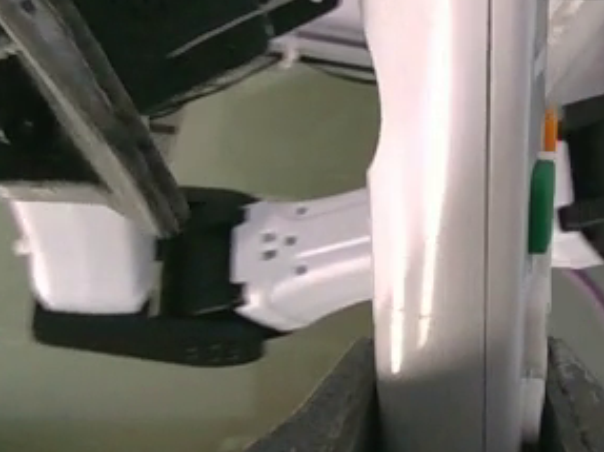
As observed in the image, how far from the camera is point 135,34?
17.8 centimetres

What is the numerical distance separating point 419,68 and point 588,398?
44 millimetres

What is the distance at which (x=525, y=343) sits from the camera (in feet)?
0.327

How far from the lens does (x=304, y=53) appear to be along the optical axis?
0.764 meters

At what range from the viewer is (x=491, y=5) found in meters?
0.086

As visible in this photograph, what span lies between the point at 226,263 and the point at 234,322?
3.3 cm

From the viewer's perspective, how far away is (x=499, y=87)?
0.291 ft

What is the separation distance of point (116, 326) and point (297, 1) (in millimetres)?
332

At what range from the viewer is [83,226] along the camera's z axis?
1.447 ft

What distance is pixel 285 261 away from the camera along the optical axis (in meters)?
0.495

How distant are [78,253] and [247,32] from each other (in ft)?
0.961

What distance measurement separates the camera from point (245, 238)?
0.515m

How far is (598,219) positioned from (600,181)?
1.9cm

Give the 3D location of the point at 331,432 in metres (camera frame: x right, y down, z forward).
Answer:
(0.003, 0.022, 0.097)

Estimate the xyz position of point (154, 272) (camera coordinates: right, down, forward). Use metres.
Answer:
(-0.075, 0.025, 0.499)

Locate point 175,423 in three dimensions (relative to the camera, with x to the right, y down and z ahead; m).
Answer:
(-0.251, 0.411, 1.946)

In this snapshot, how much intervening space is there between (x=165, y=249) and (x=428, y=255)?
436 millimetres

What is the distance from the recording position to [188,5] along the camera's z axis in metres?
0.180
